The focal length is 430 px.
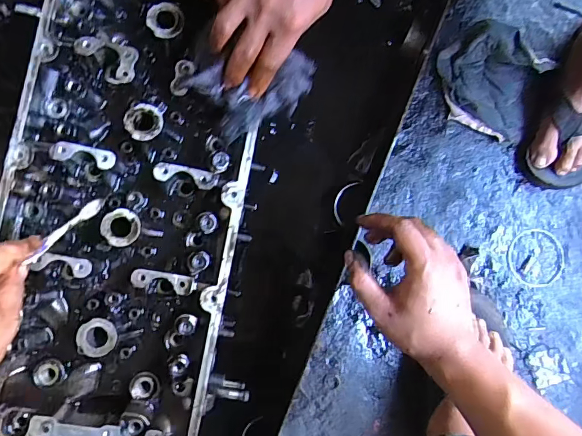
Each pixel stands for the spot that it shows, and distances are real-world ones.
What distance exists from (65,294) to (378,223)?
32.4cm

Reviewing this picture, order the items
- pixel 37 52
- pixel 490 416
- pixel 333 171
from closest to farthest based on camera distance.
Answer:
1. pixel 490 416
2. pixel 37 52
3. pixel 333 171

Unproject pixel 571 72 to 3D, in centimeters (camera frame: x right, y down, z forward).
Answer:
(35.2, -18.3, 54.6)

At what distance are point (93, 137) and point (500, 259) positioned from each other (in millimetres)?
516

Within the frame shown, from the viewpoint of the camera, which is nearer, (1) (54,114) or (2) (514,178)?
(1) (54,114)

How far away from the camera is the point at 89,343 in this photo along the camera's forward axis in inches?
16.15

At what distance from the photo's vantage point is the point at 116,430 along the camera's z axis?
0.41m

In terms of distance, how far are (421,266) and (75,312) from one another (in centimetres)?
34.8

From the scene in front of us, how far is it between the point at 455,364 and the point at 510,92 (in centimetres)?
40.0

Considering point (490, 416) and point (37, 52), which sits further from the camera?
point (37, 52)

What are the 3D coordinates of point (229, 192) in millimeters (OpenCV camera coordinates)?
(-61, -26, 435)

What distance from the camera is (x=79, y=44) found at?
0.42 m

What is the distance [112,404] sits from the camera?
468 millimetres

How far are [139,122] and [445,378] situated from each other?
0.37 metres

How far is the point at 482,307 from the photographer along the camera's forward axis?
0.55 m

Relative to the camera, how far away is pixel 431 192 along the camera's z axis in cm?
57.3

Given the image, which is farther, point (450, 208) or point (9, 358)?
point (450, 208)

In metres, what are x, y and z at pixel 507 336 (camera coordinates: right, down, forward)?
(0.278, 0.152, 0.557)

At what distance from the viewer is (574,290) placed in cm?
57.6

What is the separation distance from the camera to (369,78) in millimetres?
577

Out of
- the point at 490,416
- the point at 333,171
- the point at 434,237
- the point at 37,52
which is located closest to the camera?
the point at 490,416

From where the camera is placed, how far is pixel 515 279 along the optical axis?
574 millimetres

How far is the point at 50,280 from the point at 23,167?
0.377 ft
